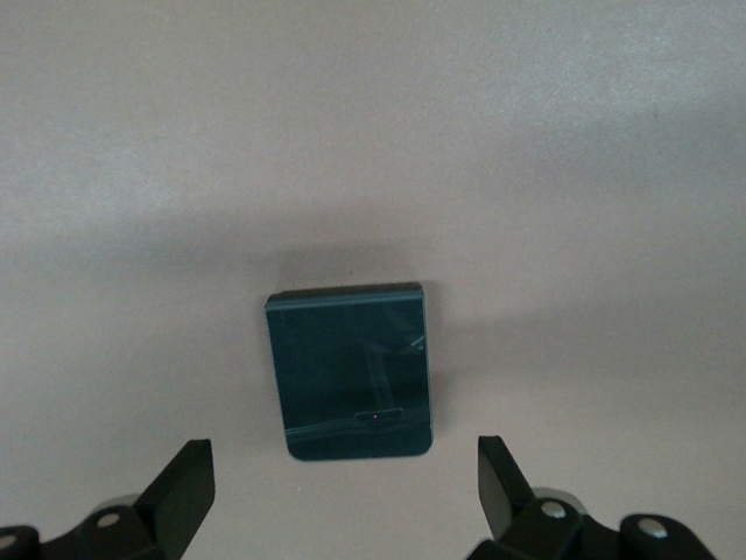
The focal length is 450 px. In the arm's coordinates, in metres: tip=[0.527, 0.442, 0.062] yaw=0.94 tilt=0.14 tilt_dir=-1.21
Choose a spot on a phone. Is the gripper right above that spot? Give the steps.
Phone: at (350, 373)
Where the gripper would land: (358, 389)
Offset right in the picture ≈ -0.005 m
Offset up in the picture ≈ 0.008 m
Picture right, in the arm's axes = (cos(yaw), sin(yaw)) = (cos(0.94), sin(0.94)) = (0.590, 0.808)
Picture up, in the arm's axes = (-sin(yaw), cos(yaw)) = (-0.808, 0.590)
Move = offset right × picture right + offset up × picture up = -0.005 × (0.590, 0.808) + 0.008 × (-0.808, 0.590) = (-0.009, 0.001) m
New position = tip + move = (0.527, 0.442) + (-0.009, 0.001) = (0.518, 0.443) m
Distance to move = √((-0.009)² + 0.001²) = 0.009 m
Lined up (within 0.02 m)? 0.009 < 0.02, so yes
